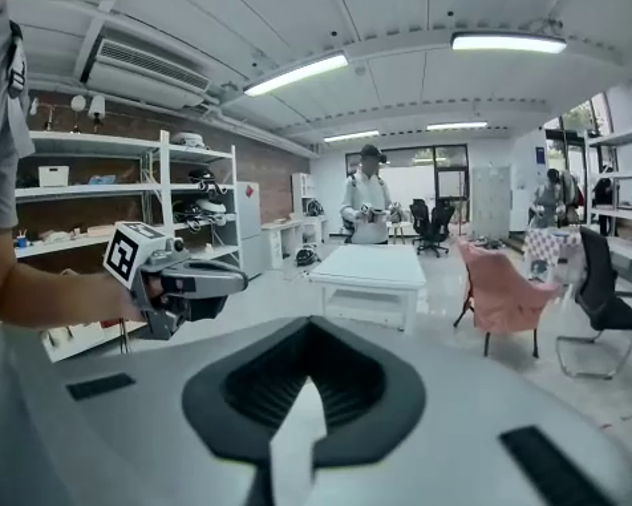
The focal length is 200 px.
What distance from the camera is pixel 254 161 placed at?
138.11 inches

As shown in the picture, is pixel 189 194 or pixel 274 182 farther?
pixel 274 182

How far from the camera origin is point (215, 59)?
138.7cm

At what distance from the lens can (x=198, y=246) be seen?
253.8 cm

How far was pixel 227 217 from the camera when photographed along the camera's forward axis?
90.76 inches

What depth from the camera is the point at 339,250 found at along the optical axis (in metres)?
1.581

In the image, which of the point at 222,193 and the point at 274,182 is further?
the point at 274,182

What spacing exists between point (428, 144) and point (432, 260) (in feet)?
9.224

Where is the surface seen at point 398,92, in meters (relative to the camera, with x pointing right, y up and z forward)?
(1.332, 2.431, 2.353)

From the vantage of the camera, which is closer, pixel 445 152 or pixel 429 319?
pixel 429 319

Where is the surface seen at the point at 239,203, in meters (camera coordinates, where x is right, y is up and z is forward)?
(-1.051, 0.655, 2.561)

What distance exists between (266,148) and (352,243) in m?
3.258

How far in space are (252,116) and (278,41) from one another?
1940 mm

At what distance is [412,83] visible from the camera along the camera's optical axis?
2.068 meters

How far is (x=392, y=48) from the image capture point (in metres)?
1.229

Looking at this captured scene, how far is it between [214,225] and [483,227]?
572.6cm

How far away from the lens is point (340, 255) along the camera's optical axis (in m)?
1.429

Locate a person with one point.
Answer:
[367,203]
